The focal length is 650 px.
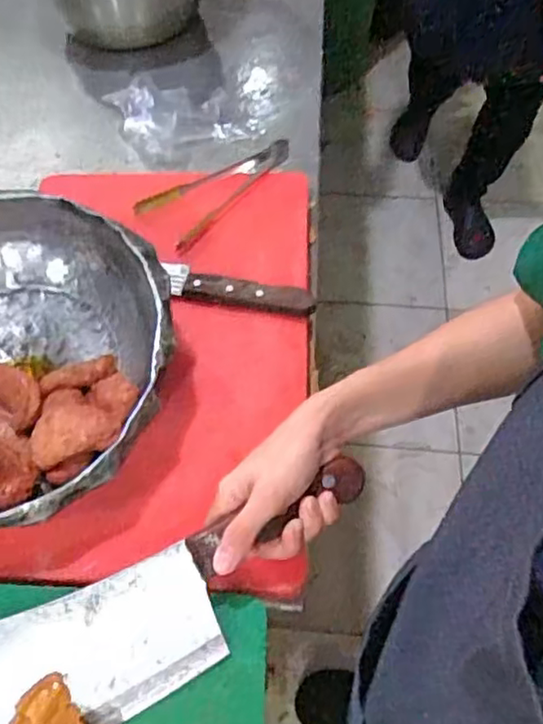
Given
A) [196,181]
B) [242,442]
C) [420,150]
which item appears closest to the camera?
[242,442]

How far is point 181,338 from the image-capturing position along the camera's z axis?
0.61m

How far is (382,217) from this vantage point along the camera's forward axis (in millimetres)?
2071

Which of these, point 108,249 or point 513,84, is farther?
point 513,84

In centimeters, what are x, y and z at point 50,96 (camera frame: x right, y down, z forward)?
(-30.3, -36.3, 85.7)

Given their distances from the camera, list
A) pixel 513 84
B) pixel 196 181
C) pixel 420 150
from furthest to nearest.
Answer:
pixel 420 150 → pixel 513 84 → pixel 196 181

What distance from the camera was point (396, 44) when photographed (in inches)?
91.29

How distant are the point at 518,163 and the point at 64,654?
202.0cm

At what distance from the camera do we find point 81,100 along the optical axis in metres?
0.86

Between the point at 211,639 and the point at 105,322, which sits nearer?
the point at 211,639

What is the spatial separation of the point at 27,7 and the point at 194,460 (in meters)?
0.82

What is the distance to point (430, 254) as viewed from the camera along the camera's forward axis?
196.7 cm

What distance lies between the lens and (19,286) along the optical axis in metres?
0.60

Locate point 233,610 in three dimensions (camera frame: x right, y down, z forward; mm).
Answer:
(-28, 172, 458)

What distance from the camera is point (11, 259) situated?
0.59 m

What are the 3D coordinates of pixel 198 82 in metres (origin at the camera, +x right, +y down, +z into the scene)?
(-0.101, -0.379, 0.863)

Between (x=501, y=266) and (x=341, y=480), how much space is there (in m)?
1.55

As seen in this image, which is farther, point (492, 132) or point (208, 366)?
point (492, 132)

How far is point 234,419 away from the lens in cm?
57.1

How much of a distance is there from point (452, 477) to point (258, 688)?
110.4cm

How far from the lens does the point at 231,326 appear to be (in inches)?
24.24

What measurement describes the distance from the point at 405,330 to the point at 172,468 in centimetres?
133.7

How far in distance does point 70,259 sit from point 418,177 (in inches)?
68.32
